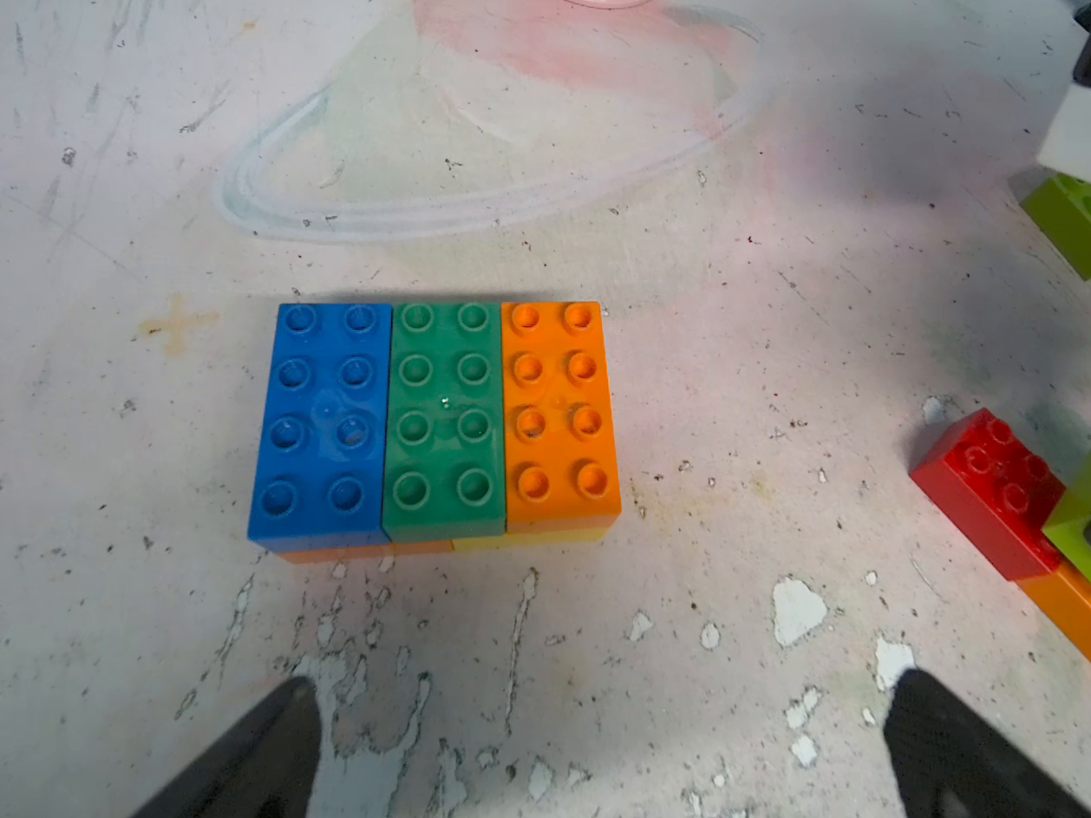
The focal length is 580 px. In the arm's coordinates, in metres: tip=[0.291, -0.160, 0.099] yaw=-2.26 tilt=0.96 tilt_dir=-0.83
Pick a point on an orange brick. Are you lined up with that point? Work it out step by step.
Orange brick: at (557, 390)
Going straight down, the gripper lands at: (547, 677)
Error right in the picture ≈ -0.005 m
Error up in the picture ≈ 0.070 m
Picture right, in the arm's axes = (cos(yaw), sin(yaw)) = (cos(-2.26), sin(-2.26)) = (-0.636, -0.772)
Picture up, in the arm's axes = (-sin(yaw), cos(yaw)) = (0.772, -0.636)
Move = error right · picture right + error up · picture up = -0.005 · (-0.636, -0.772) + 0.070 · (0.772, -0.636) = (0.057, -0.041) m
Goal = tip + move = (0.291, -0.160) + (0.057, -0.041) = (0.348, -0.201) m
Length of the move = √(0.057² + (-0.041)²) = 0.070 m
Lined up (within 0.02 m)? 0.070 ≥ 0.02, so no
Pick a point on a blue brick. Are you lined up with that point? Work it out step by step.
Blue brick: at (331, 350)
Going straight down, the gripper lands at: (547, 677)
Error right in the picture ≈ -0.069 m
Error up in the picture ≈ 0.078 m
Picture right, in the arm's axes = (cos(yaw), sin(yaw)) = (cos(-2.26), sin(-2.26)) = (-0.636, -0.772)
Picture up, in the arm's axes = (-sin(yaw), cos(yaw)) = (0.772, -0.636)
Move = error right · picture right + error up · picture up = -0.069 · (-0.636, -0.772) + 0.078 · (0.772, -0.636) = (0.104, 0.004) m
Goal = tip + move = (0.291, -0.160) + (0.104, 0.004) = (0.395, -0.156) m
Length of the move = √(0.104² + 0.004²) = 0.104 m
Lined up (within 0.02 m)? 0.104 ≥ 0.02, so no
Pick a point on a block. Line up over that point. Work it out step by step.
Block: at (979, 474)
Going straight down, the gripper lands at: (547, 677)
Error right in the picture ≈ 0.145 m
Error up in the picture ≈ 0.057 m
Picture right, in the arm's axes = (cos(yaw), sin(yaw)) = (cos(-2.26), sin(-2.26)) = (-0.636, -0.772)
Picture up, in the arm's axes = (-sin(yaw), cos(yaw)) = (0.772, -0.636)
Move = error right · picture right + error up · picture up = 0.145 · (-0.636, -0.772) + 0.057 · (0.772, -0.636) = (-0.048, -0.148) m
Goal = tip + move = (0.291, -0.160) + (-0.048, -0.148) = (0.243, -0.308) m
Length of the move = √((-0.048)² + (-0.148)²) = 0.156 m
Already lined up (within 0.02 m)? 0.156 ≥ 0.02, so no
